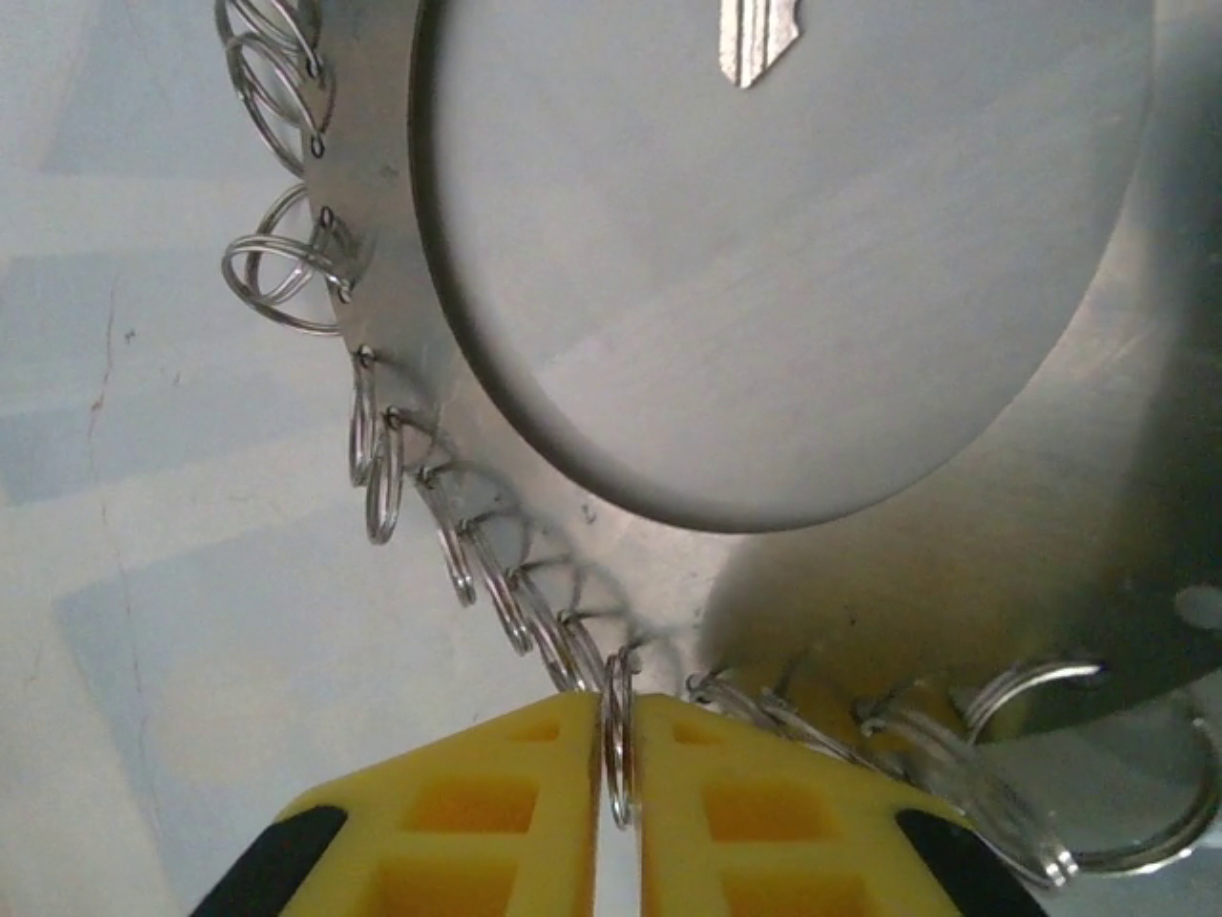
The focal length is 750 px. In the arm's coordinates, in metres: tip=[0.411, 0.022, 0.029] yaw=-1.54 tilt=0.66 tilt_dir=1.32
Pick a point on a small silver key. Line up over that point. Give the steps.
Small silver key: pixel (760, 33)
Going straight down, the gripper lands at: (674, 679)
Offset right in the picture ~ 0.005 m
Offset up in the picture ~ 0.081 m
Picture right, in the arm's axes = (cos(yaw), sin(yaw)) = (cos(-1.54), sin(-1.54)) = (0.031, -1.000)
Picture up, in the arm's axes = (-sin(yaw), cos(yaw)) = (1.000, 0.031)
Move = offset right * picture right + offset up * picture up = 0.005 * (0.031, -1.000) + 0.081 * (1.000, 0.031) = (0.081, -0.002) m
Goal = tip + move = (0.411, 0.022) + (0.081, -0.002) = (0.492, 0.020) m
Distance to move = sqrt(0.081**2 + (-0.002)**2) = 0.081 m
Lined up before moving (within 0.02 m)? 0.081 >= 0.02, so no
